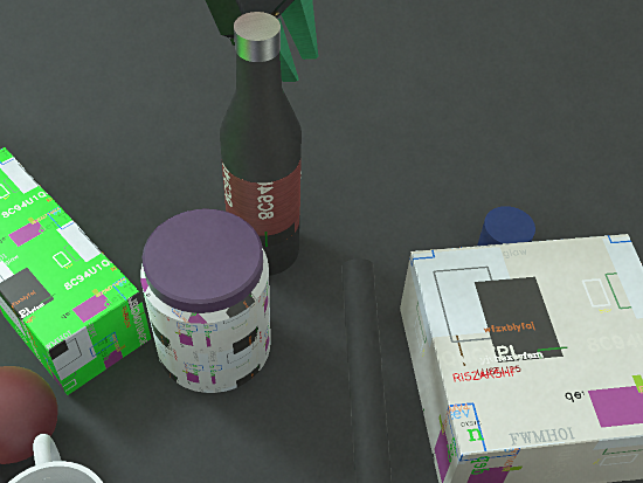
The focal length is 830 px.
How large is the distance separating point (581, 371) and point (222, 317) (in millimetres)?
244

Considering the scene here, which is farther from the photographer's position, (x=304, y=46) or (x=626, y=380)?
(x=304, y=46)

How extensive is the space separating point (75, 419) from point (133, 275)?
0.441 ft

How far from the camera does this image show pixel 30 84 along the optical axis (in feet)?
2.74

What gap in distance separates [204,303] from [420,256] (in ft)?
0.57

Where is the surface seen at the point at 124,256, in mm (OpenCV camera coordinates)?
(-168, 13, 704)

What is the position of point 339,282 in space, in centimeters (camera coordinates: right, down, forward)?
(1.5, 3.4, 69.4)

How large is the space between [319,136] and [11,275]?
1.064ft

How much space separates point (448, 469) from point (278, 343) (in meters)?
0.17

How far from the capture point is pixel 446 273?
0.61 meters

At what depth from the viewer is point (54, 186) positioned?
29.55 inches

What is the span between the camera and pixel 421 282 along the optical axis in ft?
1.97

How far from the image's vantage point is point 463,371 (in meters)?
0.56

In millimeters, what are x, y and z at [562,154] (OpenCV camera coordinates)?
(232, -83, 798)

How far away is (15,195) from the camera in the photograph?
2.153 ft

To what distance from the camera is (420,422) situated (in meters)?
0.62

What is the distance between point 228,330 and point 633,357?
0.28 metres

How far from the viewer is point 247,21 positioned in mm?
537

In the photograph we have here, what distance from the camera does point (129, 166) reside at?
769 millimetres
